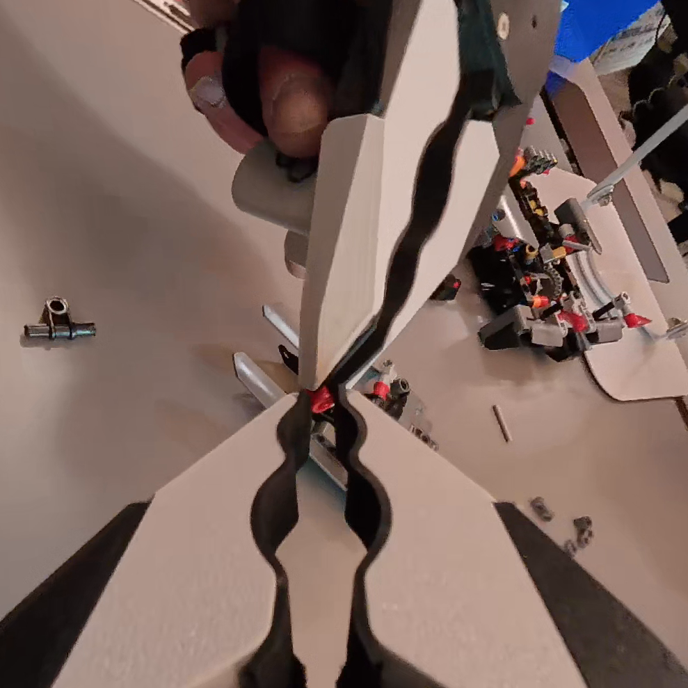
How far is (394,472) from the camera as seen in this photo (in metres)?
0.099

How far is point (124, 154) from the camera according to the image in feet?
0.885

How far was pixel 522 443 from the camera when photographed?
342mm

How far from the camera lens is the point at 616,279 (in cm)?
50.6

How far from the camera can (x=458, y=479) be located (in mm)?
98

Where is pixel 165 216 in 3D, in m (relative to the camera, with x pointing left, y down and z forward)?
(0.081, -0.055, 0.266)

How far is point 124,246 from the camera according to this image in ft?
0.806

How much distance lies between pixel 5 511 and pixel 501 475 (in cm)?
25.0

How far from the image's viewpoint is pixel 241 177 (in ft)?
0.583

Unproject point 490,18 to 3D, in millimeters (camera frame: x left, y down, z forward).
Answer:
(-39, -84, 171)

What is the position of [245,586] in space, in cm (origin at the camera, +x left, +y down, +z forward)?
(1.4, 3.4, 7.3)

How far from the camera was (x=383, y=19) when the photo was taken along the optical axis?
140 mm

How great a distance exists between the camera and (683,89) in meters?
1.988
